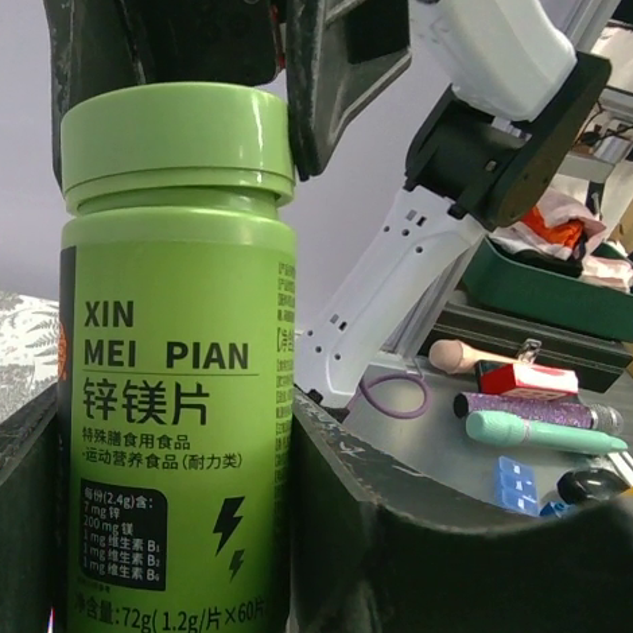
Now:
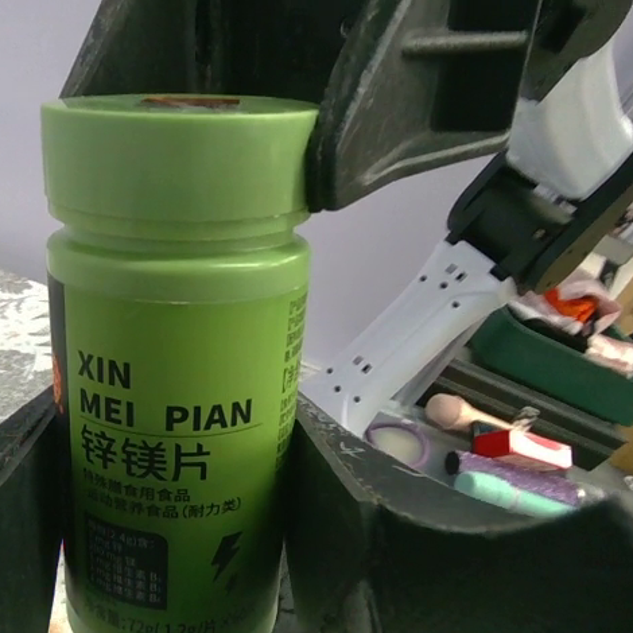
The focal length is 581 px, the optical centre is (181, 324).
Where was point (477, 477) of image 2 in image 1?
[486, 415]
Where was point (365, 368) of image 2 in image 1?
[342, 325]
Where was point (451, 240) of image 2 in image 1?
[409, 187]
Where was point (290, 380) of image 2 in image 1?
moved
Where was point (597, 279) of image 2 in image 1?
[581, 201]
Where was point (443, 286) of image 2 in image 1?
[405, 233]
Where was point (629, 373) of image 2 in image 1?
[625, 290]
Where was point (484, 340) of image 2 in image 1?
[475, 279]
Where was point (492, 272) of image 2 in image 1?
[449, 212]
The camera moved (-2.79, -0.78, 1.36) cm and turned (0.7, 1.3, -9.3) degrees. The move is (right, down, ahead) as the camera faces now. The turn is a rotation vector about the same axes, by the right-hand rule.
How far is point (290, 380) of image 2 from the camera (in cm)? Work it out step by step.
In image 1: it moved, so can't triangulate
Estimated depth ≈ 10.7 cm
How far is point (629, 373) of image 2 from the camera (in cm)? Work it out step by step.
In image 1: (625, 290)
Lens distortion: too large to triangulate
Estimated depth ≈ 86.7 cm
